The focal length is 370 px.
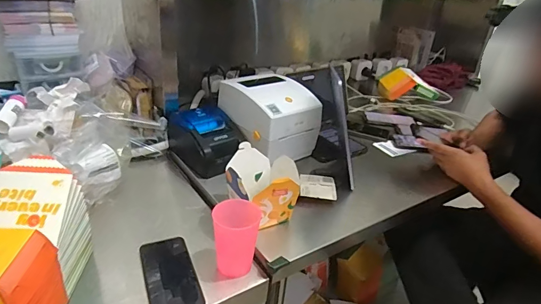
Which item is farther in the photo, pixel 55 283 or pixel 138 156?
pixel 138 156

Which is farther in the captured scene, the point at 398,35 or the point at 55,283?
the point at 398,35

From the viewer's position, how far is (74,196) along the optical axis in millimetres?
555

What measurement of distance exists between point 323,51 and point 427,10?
538 millimetres

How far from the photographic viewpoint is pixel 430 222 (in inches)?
36.79

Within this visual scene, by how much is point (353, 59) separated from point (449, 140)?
29.32 inches

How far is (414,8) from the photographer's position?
1.83 m

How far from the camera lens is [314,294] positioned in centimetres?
119.7

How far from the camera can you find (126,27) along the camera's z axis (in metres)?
1.08

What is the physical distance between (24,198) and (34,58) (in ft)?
1.57

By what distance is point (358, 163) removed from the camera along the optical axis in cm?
103.4

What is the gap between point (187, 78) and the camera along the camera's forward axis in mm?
1405

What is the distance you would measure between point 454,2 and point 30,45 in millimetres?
1651

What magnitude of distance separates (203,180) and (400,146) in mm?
567

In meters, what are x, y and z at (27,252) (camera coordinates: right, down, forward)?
(-0.293, 0.121, 0.451)

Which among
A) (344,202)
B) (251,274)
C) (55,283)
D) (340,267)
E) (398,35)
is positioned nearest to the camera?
(55,283)

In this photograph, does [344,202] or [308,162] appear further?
[308,162]

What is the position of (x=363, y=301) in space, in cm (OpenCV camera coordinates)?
(33.5, 53.7, 134.0)

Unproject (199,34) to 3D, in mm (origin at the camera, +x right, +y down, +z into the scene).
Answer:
(-291, -482, 1540)

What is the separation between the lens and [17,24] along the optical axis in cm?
84.7

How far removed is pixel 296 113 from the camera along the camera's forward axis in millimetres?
863

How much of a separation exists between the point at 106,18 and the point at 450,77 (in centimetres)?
135.7

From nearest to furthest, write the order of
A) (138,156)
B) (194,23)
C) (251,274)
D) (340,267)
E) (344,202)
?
(251,274)
(344,202)
(138,156)
(340,267)
(194,23)
